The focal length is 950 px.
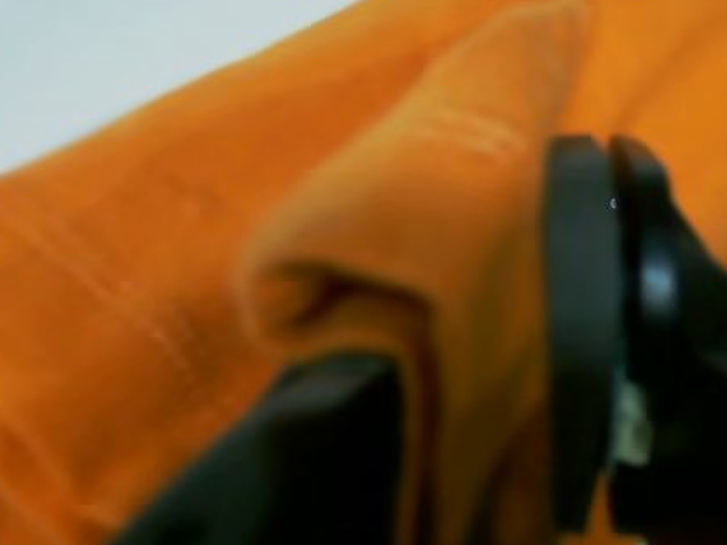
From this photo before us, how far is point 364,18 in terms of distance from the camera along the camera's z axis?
20.6 cm

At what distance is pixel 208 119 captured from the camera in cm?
18.8

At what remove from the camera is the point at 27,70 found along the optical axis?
0.184 m

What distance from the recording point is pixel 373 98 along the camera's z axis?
7.79 inches

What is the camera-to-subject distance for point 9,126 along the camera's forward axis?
182mm

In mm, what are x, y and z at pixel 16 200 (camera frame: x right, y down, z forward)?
(-56, -12, 174)

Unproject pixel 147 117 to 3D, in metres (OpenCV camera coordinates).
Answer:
(-0.038, -0.029, 0.187)

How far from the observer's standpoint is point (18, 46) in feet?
0.603

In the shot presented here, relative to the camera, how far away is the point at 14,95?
18.3 cm

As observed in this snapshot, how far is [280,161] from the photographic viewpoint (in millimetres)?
188

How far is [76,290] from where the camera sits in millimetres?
170
